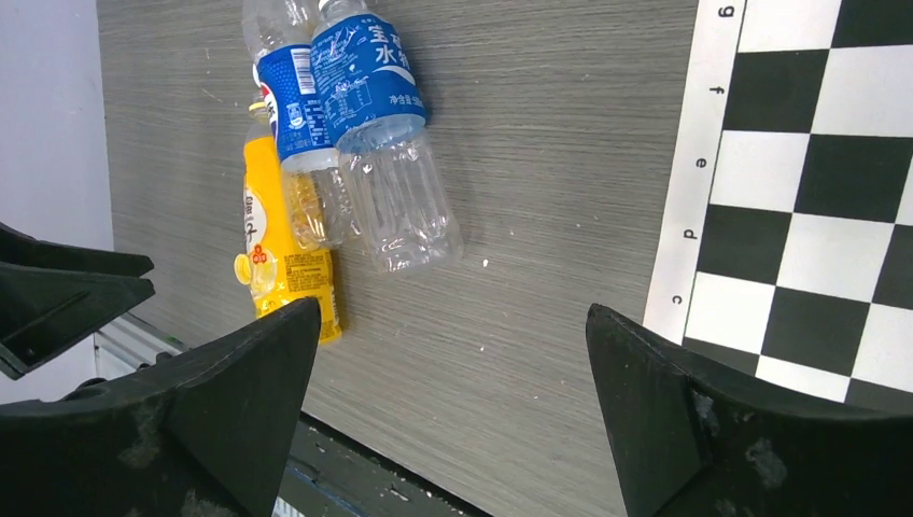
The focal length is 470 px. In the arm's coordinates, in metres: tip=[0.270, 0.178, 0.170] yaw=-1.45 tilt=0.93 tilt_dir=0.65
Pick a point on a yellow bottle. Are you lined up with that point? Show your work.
Yellow bottle: pixel (286, 274)
Where the gripper would land if lowered straight down: (598, 263)
Error right in the picture ~ -0.222 m
Error up in the picture ~ -0.020 m
Picture right, in the arm's axes = (cos(yaw), sin(yaw)) = (cos(-1.45), sin(-1.45)) = (0.121, -0.993)
Picture up, in the arm's axes = (-sin(yaw), cos(yaw)) = (0.993, 0.121)
Move = error right * picture right + error up * picture up = -0.222 * (0.121, -0.993) + (-0.020) * (0.993, 0.121) = (-0.047, 0.218) m
Target = tip + move = (0.270, 0.178) + (-0.047, 0.218) = (0.223, 0.396) m
Length of the move = sqrt((-0.047)**2 + 0.218**2) = 0.223 m
Lined up (within 0.02 m)? 0.223 >= 0.02, so no
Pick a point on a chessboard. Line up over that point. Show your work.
Chessboard: pixel (781, 284)
Where the gripper would land if lowered straight down: (598, 263)
Error right in the picture ~ 0.091 m
Error up in the picture ~ -0.004 m
Picture right, in the arm's axes = (cos(yaw), sin(yaw)) = (cos(-1.45), sin(-1.45)) = (0.121, -0.993)
Picture up, in the arm's axes = (-sin(yaw), cos(yaw)) = (0.993, 0.121)
Move = error right * picture right + error up * picture up = 0.091 * (0.121, -0.993) + (-0.004) * (0.993, 0.121) = (0.007, -0.091) m
Target = tip + move = (0.270, 0.178) + (0.007, -0.091) = (0.277, 0.087) m
Length of the move = sqrt(0.007**2 + (-0.091)**2) = 0.091 m
Lined up before moving (within 0.02 m)? 0.091 >= 0.02, so no
